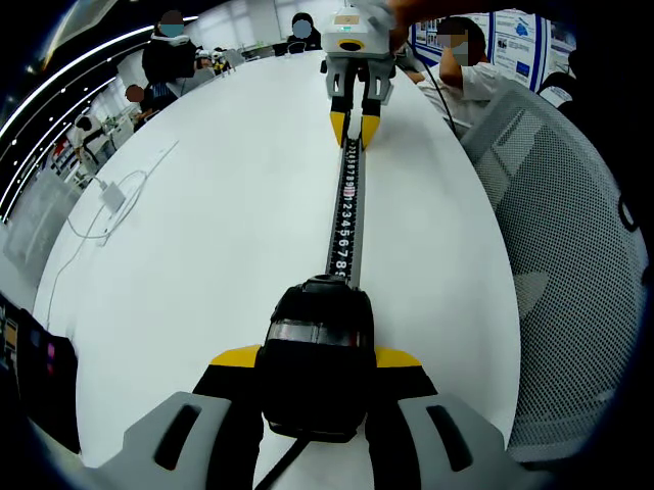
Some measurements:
**Question:** Between pixel (393, 90) and pixel (458, 237), how far is it? I need it in centimeters.
**Answer:** Straight line: 45.3 cm.

**Question:** Is the gap between the camera and pixel (465, 224) smaller than 30 cm?
**Answer:** yes

**Question:** camera to pixel (207, 194) distance pls
I need it in centimeters.
**Answer:** Around 25.5 cm.

**Question:** depth from camera for pixel (377, 172)
I need it in centimeters.
**Answer:** Estimated at 24.3 cm.

**Question:** I'd like the distance from the camera to pixel (288, 278). I need it in centimeters.
**Answer:** 18.2 cm, roughly.

**Question:** Depth order question: does pixel (315, 108) come after pixel (458, 237) going away from the camera?
**Answer:** yes

**Question:** Depth reading at pixel (393, 90)? I need it in centimeters.
**Answer:** It's about 41.6 cm away.

**Question:** What distance is there between pixel (315, 108) and pixel (288, 278)? I need it in centimeters.
**Answer:** Straight line: 35.8 cm.

